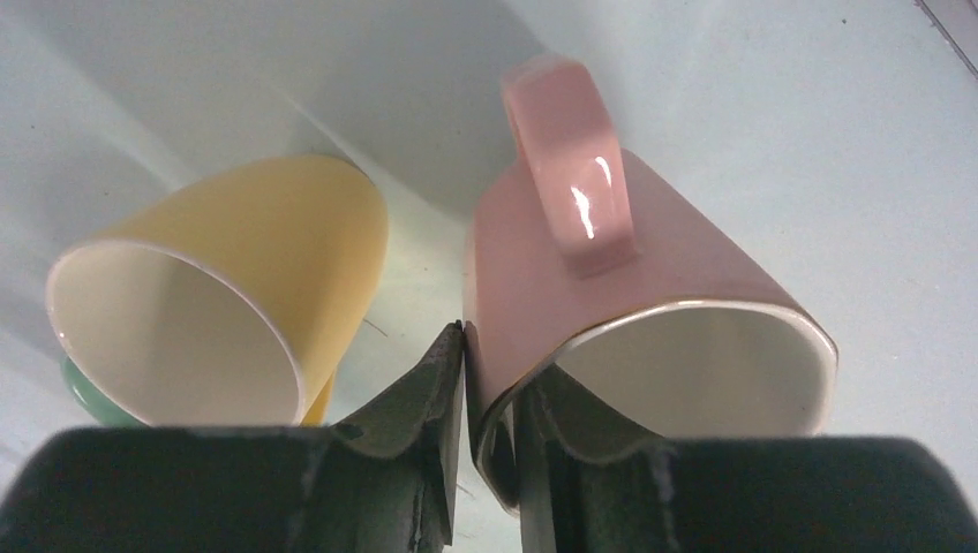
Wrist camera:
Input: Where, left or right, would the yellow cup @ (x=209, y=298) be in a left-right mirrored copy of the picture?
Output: right
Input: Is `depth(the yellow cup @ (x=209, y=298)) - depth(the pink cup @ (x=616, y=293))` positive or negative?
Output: positive
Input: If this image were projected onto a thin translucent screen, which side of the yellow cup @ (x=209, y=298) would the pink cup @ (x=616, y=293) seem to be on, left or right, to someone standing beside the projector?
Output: right
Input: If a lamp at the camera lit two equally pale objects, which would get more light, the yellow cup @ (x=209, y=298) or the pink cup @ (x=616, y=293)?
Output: the pink cup
